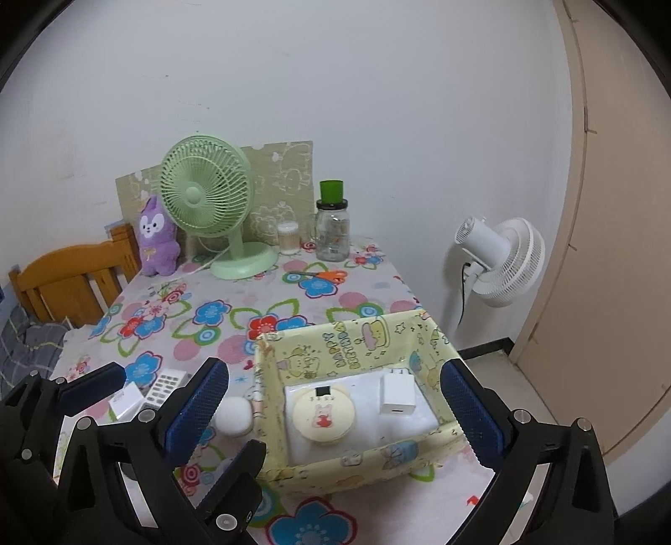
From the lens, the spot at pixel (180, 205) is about 423mm away.
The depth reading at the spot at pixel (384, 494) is 194mm.
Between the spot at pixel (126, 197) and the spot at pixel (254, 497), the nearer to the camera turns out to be the spot at pixel (254, 497).
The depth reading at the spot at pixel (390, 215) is 722mm.
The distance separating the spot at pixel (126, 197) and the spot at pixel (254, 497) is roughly 826mm.
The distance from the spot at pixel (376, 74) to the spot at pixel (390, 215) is 415mm.
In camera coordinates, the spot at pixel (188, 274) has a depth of 584mm.
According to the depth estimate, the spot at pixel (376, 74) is 497mm from the camera.
